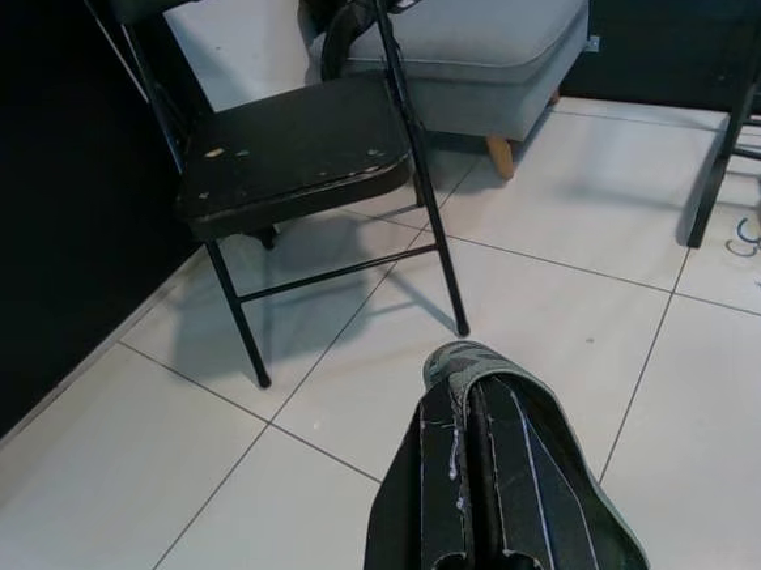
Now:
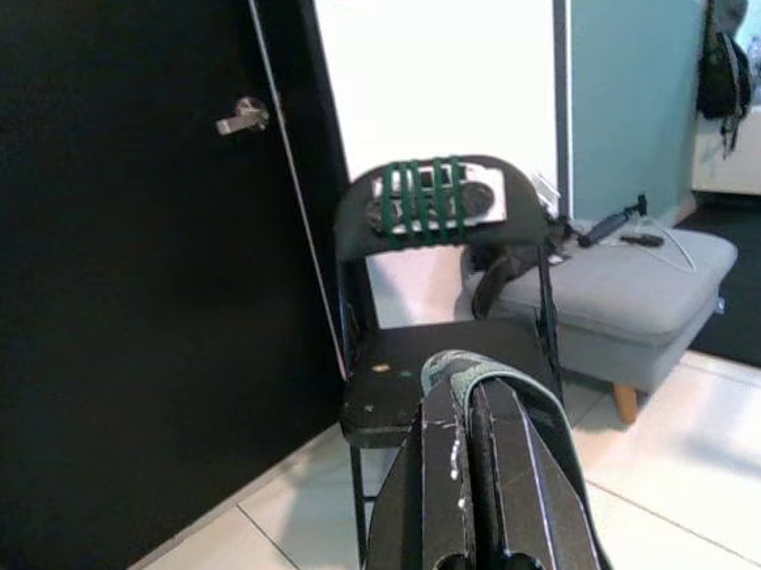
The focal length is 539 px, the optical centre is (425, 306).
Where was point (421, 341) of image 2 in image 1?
[259, 118]
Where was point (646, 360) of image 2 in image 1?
[513, 101]
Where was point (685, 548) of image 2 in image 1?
[562, 280]
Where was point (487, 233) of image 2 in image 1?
out of view
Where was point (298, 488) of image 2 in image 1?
[180, 310]
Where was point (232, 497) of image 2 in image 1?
[110, 336]
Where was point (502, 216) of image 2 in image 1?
out of view
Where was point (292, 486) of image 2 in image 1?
[173, 311]
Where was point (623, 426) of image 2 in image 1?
[501, 184]
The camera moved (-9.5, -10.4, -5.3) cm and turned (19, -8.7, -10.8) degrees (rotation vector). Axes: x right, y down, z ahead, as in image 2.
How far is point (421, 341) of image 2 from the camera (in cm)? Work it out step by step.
Same point in image 1: (259, 118)
Lens distortion: small
Without the rotation = (259, 118) rotated by (-19, 8.7, 10.8) degrees = (371, 288)
Parallax in y = 288 - 341 = -53 px
Pixels from centre = 288 - 306 = -18 px
Depth = (focal length * move down - pixels from centre * move ahead) / parallax = (539 * (-10.4) - (-18) * (-5.3)) / (-53) = (-5605.6 - 95.4) / (-53) = -5701 / (-53) = 107.6 cm
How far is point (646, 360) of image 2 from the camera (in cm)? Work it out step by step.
Same point in image 1: (513, 101)
Lens distortion: small
Without the rotation = (513, 101) rotated by (-19, 8.7, 10.8) degrees = (612, 311)
Parallax in y = 311 - 360 = -49 px
Pixels from centre = 311 - 306 = 5 px
Depth = (focal length * move down - pixels from centre * move ahead) / parallax = (539 * (-10.4) - 5 * (-5.3)) / (-49) = (-5605.6 - (-26.5)) / (-49) = -5579.1 / (-49) = 113.9 cm
